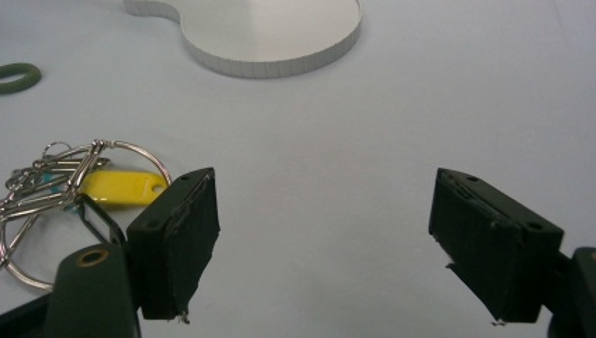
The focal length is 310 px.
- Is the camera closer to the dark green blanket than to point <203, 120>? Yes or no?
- I don't see the dark green blanket anywhere in the frame.
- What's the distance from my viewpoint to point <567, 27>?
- About 27.4 centimetres.
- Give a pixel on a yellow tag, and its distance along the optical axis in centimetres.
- <120, 188>, 17.9 centimetres
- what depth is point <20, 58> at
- Looks like 27.6 centimetres.
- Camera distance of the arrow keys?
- I can't spot any arrow keys.
